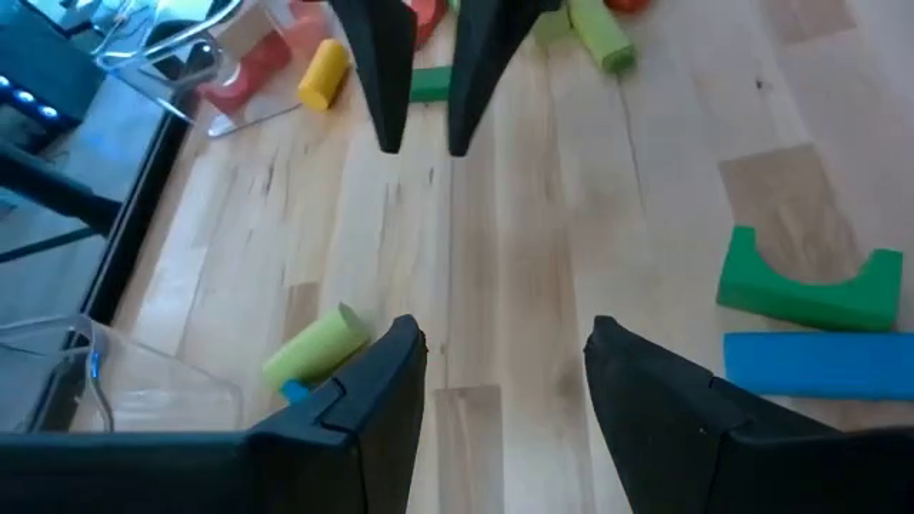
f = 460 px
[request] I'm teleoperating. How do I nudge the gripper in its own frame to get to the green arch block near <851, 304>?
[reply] right: 5.7 inches, then down: 0.9 inches, then forward: 2.7 inches
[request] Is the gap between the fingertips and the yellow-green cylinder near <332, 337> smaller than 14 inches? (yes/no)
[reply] yes
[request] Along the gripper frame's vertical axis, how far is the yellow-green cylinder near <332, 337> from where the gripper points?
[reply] down: 3.2 inches
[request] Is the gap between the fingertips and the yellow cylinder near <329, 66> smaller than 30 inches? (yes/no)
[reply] yes
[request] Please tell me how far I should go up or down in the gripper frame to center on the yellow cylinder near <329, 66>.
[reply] up: 3.1 inches
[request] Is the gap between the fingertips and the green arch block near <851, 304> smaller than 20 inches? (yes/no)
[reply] yes
